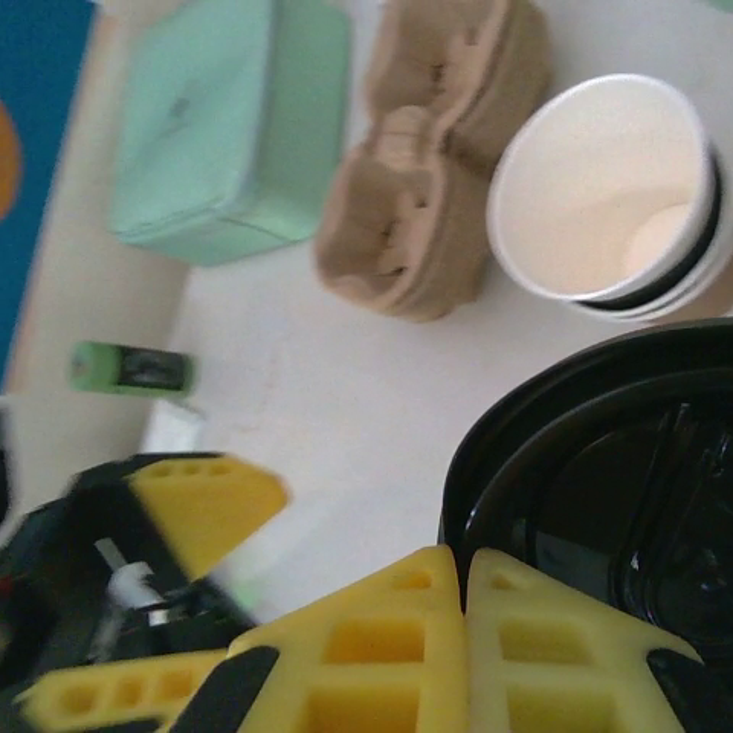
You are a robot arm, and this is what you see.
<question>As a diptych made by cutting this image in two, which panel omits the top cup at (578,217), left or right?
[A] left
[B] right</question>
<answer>A</answer>
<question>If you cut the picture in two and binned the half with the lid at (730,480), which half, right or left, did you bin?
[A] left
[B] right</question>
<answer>B</answer>
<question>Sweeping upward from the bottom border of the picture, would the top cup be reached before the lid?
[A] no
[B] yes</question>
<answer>A</answer>
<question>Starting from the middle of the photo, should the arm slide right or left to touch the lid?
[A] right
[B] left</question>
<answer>A</answer>
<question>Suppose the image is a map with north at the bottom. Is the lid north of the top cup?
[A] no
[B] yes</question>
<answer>B</answer>
